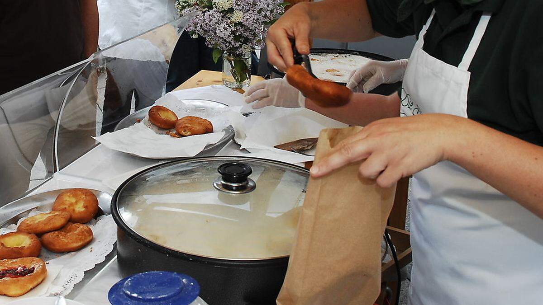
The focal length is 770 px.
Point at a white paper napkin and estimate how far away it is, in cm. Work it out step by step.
Position in the image: (166, 143)
Endpoints: (106, 146), (239, 110)
Apparent size = sqrt((239 - 106)^2 + (146 - 110)^2) = 138 px
Actual size: about 32.2 cm
Distance from the camera = focal length * actual size / apparent size = 770 * 32.2 / 138 = 179.7 cm
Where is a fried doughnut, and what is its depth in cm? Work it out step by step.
Position in the image: (317, 88)
Endpoints: (287, 73), (348, 102)
Apparent size = sqrt((348 - 287)^2 + (102 - 73)^2) = 68 px
Actual size: about 11.6 cm
Distance from the camera = focal length * actual size / apparent size = 770 * 11.6 / 68 = 131.4 cm
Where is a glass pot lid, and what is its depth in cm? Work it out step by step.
Position in the image: (216, 205)
Endpoints: (114, 207), (299, 207)
Apparent size = 299 - 114 = 185 px
Actual size: about 32.7 cm
Distance from the camera = focal length * actual size / apparent size = 770 * 32.7 / 185 = 136.1 cm
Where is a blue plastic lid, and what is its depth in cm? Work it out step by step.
Position in the image: (154, 288)
Endpoints: (107, 294), (198, 286)
Apparent size = sqrt((198 - 107)^2 + (294 - 286)^2) = 91 px
Actual size: about 12.4 cm
Distance from the camera = focal length * actual size / apparent size = 770 * 12.4 / 91 = 104.9 cm
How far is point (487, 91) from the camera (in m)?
1.29
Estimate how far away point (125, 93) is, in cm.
197.6
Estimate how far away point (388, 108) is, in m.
1.71
